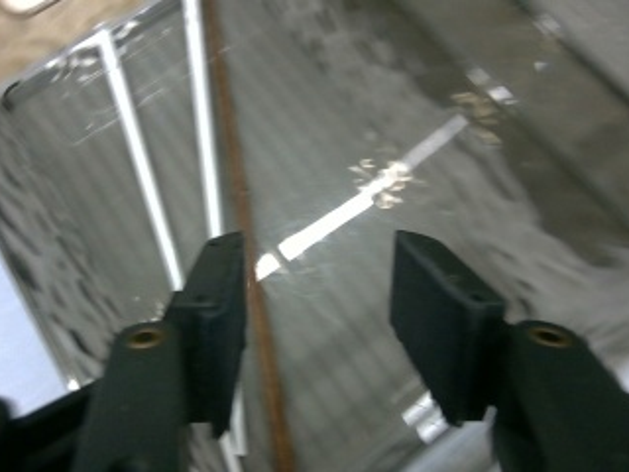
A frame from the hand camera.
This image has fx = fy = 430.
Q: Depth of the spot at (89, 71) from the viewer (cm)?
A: 22.4
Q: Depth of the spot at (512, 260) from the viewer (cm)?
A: 18.8
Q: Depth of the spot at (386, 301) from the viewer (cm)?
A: 19.3
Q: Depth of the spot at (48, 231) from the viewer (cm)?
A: 16.1
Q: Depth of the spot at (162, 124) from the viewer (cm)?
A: 21.6
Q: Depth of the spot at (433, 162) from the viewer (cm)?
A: 20.9
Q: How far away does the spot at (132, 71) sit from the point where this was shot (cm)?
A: 22.5
